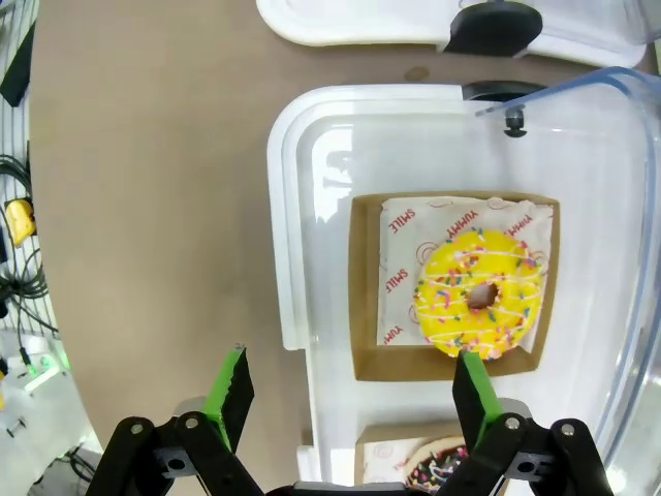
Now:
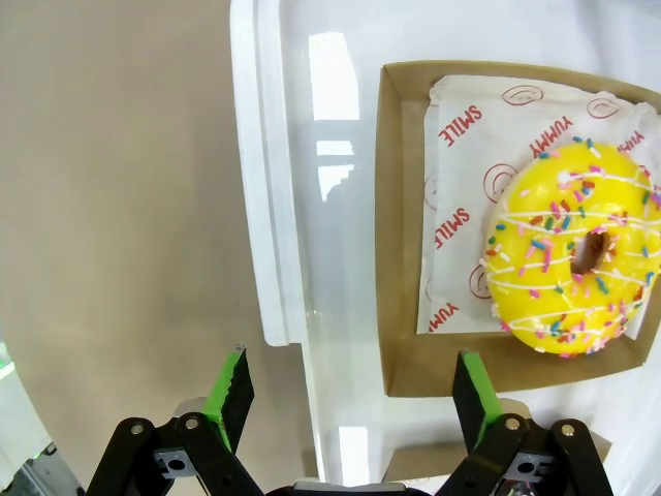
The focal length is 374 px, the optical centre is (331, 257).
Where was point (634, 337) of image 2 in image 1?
[529, 350]
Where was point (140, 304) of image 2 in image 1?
[196, 323]
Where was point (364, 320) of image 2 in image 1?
[343, 336]
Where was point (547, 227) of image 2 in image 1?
[447, 283]
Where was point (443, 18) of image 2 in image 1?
[394, 154]
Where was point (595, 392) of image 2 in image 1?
[511, 392]
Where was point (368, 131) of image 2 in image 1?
[346, 224]
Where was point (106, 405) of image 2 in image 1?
[156, 398]
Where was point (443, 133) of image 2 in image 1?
[391, 225]
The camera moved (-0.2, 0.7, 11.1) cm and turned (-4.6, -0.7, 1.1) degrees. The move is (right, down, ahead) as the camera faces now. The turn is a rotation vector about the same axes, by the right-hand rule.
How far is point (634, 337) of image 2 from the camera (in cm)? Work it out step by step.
Same point in image 1: (529, 350)
Lens distortion: too large to triangulate
Depth by eye ~ 14.6 cm
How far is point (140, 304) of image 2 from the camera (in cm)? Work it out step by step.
Same point in image 1: (196, 323)
Lens distortion: too large to triangulate
Depth by eye ~ 19.2 cm
